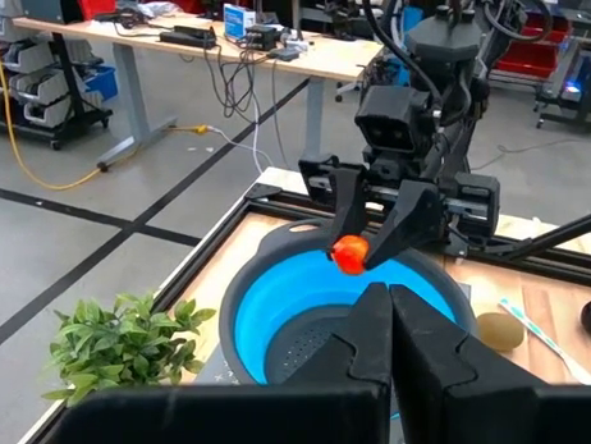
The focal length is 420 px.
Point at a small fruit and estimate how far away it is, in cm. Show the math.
Position in the image: (349, 251)
Endpoints: (350, 236), (350, 274)
Span in the image = 274 - 236 = 38 px
Actual span: about 2.9 cm
Distance = focal length * actual span / span in the image = 420 * 2.9 / 38 = 32.1 cm
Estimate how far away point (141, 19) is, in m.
2.29
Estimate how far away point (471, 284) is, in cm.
71.5
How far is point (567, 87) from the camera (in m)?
3.66
